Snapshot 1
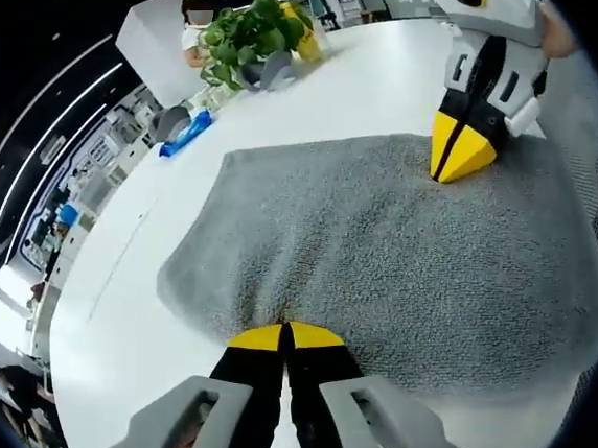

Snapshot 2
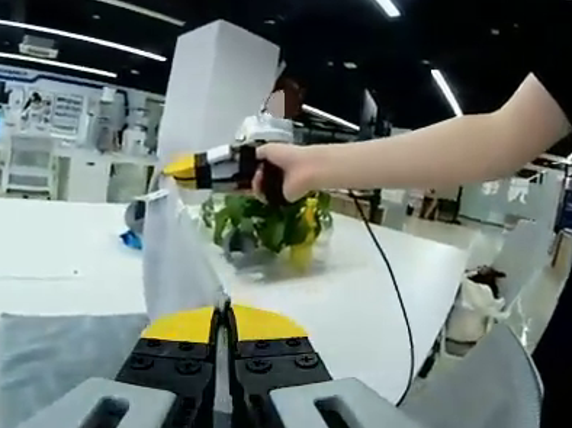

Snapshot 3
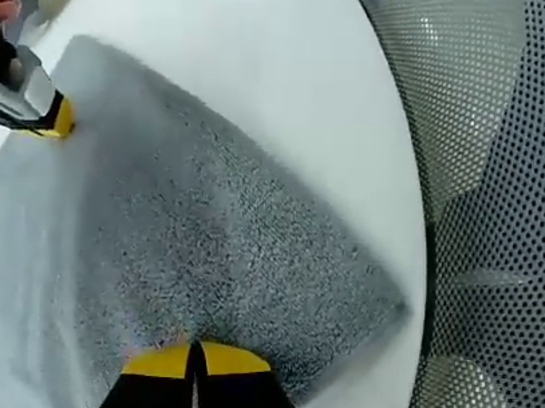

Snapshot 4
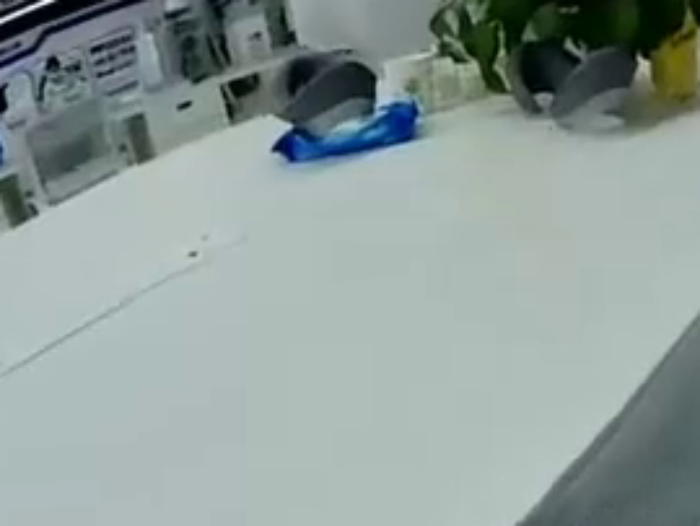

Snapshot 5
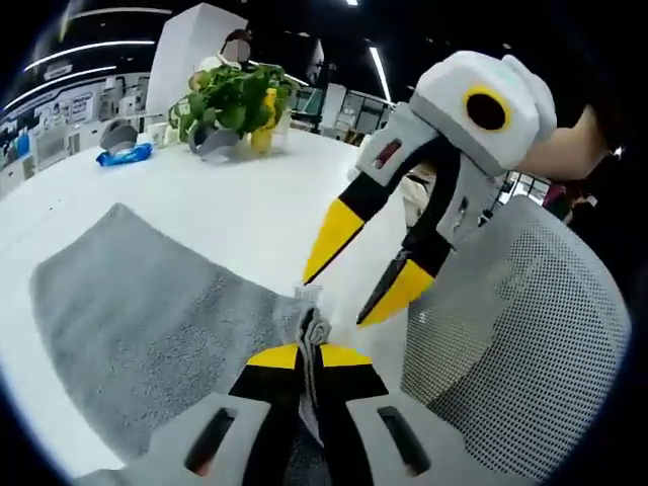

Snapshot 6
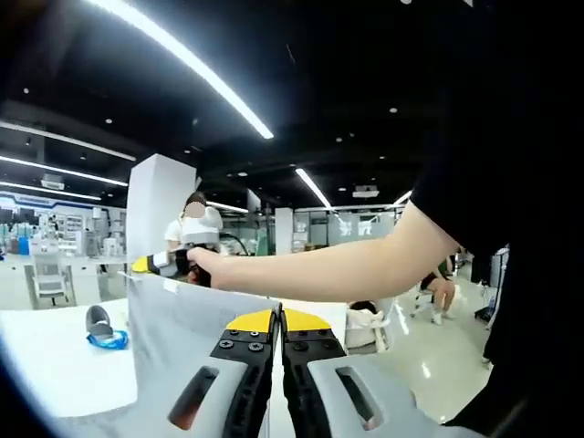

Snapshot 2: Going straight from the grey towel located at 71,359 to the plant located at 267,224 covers 58.7 centimetres.
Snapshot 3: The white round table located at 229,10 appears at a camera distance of 18.1 centimetres.
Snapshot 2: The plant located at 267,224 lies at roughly 81.8 centimetres from the camera.
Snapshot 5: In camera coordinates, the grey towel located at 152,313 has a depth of 12.9 centimetres.
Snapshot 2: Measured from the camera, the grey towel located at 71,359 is 30.9 centimetres away.
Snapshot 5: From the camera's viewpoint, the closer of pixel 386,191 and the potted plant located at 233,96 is pixel 386,191.
